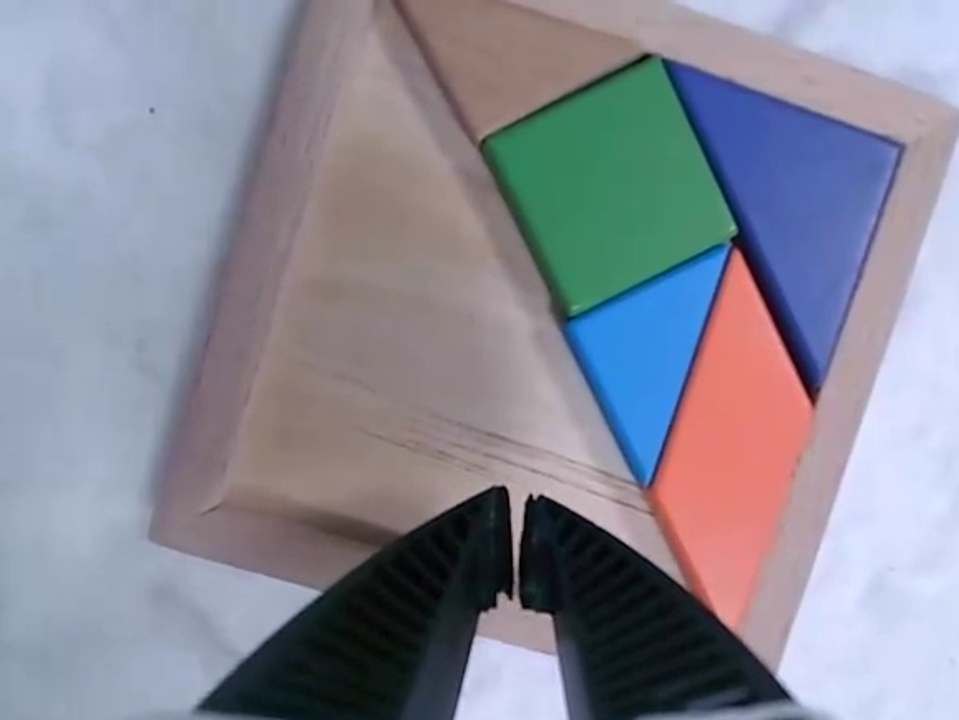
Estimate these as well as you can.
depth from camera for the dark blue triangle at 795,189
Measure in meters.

0.136 m

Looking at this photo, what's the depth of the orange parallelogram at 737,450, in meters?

0.138 m

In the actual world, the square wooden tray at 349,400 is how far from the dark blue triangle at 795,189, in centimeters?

9.1 cm

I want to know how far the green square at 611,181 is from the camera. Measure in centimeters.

13.3 cm

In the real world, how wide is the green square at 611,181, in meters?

0.035 m

